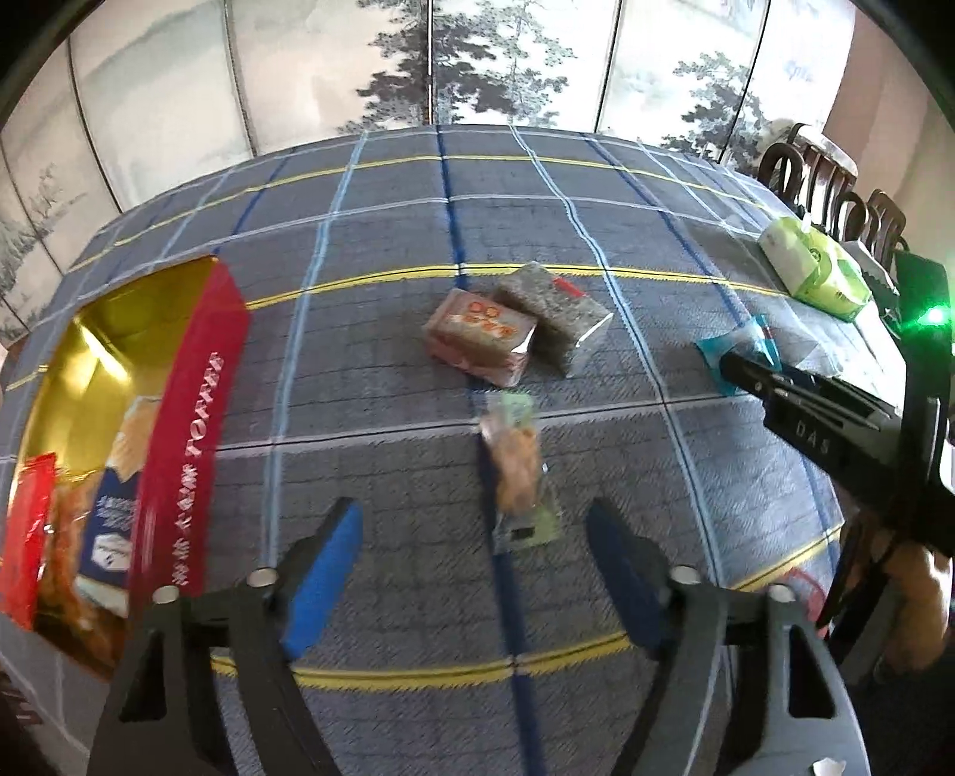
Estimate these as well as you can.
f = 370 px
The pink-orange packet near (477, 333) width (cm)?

I'd say 5.3 centimetres.

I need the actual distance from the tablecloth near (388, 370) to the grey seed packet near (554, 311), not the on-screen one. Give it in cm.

approx 9.1 centimetres

